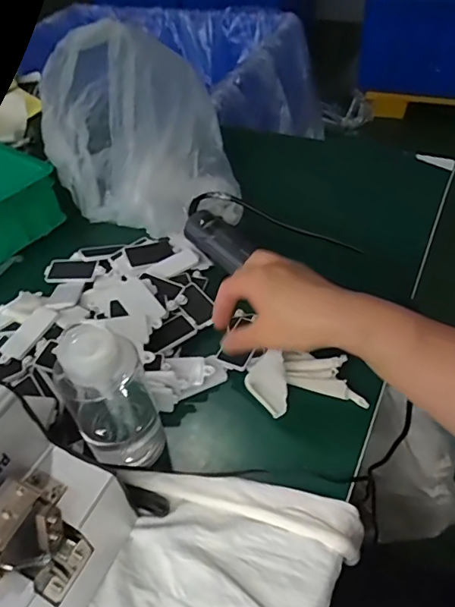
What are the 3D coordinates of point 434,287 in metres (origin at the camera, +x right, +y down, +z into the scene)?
(0.433, -0.034, 1.014)

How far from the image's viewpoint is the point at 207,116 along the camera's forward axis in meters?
0.619

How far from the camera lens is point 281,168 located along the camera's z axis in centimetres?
83.1

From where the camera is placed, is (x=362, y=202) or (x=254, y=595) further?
(x=362, y=202)

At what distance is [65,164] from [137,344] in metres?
0.283

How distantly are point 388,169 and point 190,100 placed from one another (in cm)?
32.5

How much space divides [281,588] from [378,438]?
0.573 m

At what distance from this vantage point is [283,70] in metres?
1.031

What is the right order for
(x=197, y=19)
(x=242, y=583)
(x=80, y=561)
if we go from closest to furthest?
(x=80, y=561) → (x=242, y=583) → (x=197, y=19)

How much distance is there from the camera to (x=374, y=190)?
2.551 ft

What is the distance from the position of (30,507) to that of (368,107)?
2055 mm

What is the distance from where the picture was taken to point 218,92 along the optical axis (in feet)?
2.900

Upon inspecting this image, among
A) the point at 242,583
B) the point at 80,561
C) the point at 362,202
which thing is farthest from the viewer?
the point at 362,202

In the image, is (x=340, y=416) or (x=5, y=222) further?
(x=5, y=222)

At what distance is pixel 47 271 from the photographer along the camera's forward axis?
0.571 meters

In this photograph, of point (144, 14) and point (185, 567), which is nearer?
point (185, 567)

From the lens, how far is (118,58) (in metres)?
0.498

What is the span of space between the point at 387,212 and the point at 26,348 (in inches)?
23.42

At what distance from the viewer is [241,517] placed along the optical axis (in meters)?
0.368

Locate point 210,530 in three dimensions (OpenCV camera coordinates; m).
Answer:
(-0.013, 0.171, 0.364)

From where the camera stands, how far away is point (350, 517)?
369 millimetres

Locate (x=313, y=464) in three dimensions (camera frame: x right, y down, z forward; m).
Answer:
(0.071, 0.133, 0.399)

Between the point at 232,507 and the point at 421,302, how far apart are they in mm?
798
